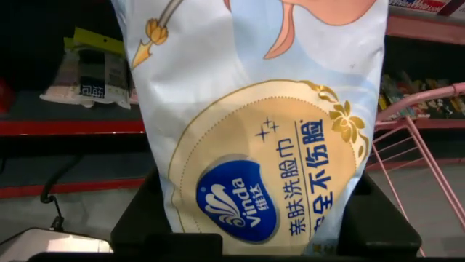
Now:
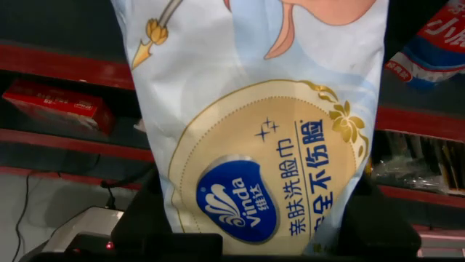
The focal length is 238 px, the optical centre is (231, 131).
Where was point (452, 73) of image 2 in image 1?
out of view
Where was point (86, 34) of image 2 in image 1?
out of view
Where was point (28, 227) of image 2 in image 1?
out of view
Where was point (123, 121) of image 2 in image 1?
[26, 94]
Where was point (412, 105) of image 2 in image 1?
out of view
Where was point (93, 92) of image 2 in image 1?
out of view
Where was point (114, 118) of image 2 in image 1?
[14, 92]
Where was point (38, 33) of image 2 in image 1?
out of view
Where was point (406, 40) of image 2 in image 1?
out of view
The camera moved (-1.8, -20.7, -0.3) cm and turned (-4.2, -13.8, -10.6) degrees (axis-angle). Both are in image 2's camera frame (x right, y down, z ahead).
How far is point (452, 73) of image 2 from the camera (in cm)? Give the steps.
In image 1: out of view, so can't triangulate
Depth by eye ≈ 35.4 cm
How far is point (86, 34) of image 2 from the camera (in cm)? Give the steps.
In image 1: out of view, so can't triangulate
Depth by eye ≈ 36.0 cm
